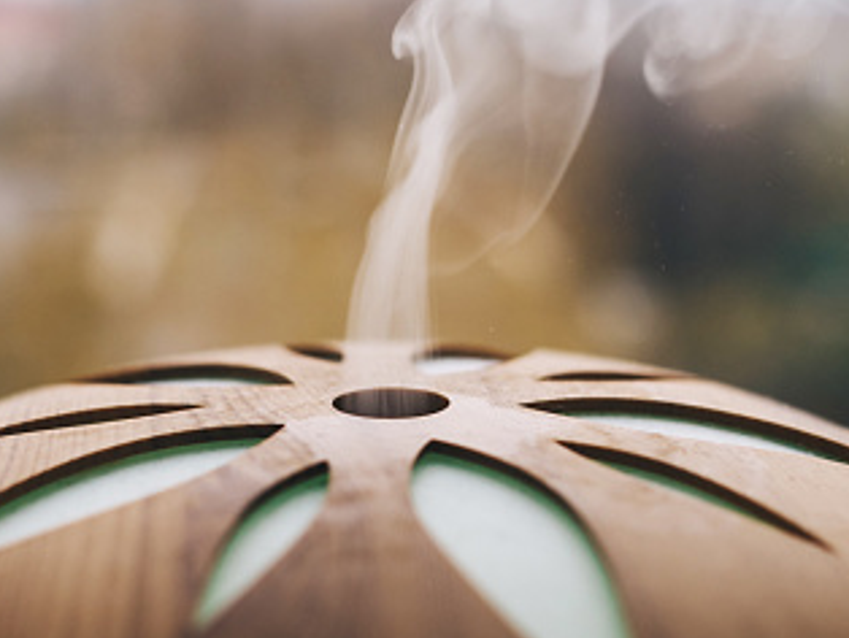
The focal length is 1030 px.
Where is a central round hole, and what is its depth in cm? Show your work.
Pixel: (390, 404)
Edges: (333, 404), (447, 404)
Size in pixels = 447 - 333 = 114 px
Physical size ≈ 1.6 cm
Depth = focal length · physical size / size in pixels = 1030 · 1.6 / 114 = 14.5 cm
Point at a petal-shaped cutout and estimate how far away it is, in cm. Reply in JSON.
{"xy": [536, 577], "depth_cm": 9.8}
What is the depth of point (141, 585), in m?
0.10
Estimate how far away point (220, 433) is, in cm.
12.6
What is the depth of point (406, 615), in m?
0.09
